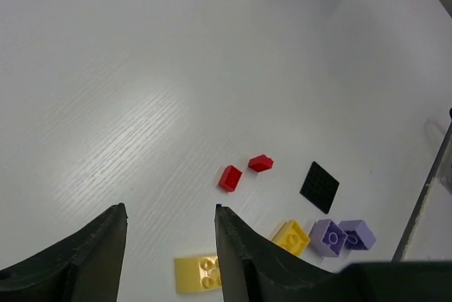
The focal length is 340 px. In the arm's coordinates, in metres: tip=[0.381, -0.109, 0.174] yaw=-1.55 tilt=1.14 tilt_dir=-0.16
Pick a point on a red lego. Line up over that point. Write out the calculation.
Red lego: pixel (230, 178)
Spot straight below the gripper: (108, 235)
Error right in the picture ~ 0.122 m
Error up in the picture ~ 0.059 m
Picture right, in the arm's axes = (cos(yaw), sin(yaw)) = (cos(-1.55), sin(-1.55)) = (0.021, -1.000)
Picture up, in the arm's axes = (-sin(yaw), cos(yaw)) = (1.000, 0.021)
Move = error right * picture right + error up * picture up = 0.122 * (0.021, -1.000) + 0.059 * (1.000, 0.021) = (0.062, -0.121) m
Goal = tip + move = (0.381, -0.109) + (0.062, -0.121) = (0.443, -0.230) m
Length of the move = sqrt(0.062**2 + (-0.121)**2) = 0.136 m
Lined up before the move (within 0.02 m)? 0.136 >= 0.02, so no
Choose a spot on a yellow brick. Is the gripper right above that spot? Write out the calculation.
Yellow brick: pixel (291, 237)
Spot straight below the gripper: (108, 235)
Error right in the picture ~ 0.202 m
Error up in the picture ~ 0.000 m
Picture right, in the arm's axes = (cos(yaw), sin(yaw)) = (cos(-1.55), sin(-1.55)) = (0.021, -1.000)
Picture up, in the arm's axes = (-sin(yaw), cos(yaw)) = (1.000, 0.021)
Move = error right * picture right + error up * picture up = 0.202 * (0.021, -1.000) + 0.000 * (1.000, 0.021) = (0.004, -0.202) m
Goal = tip + move = (0.381, -0.109) + (0.004, -0.202) = (0.385, -0.311) m
Length of the move = sqrt(0.004**2 + (-0.202)**2) = 0.202 m
Lined up (within 0.02 m)? 0.202 >= 0.02, so no
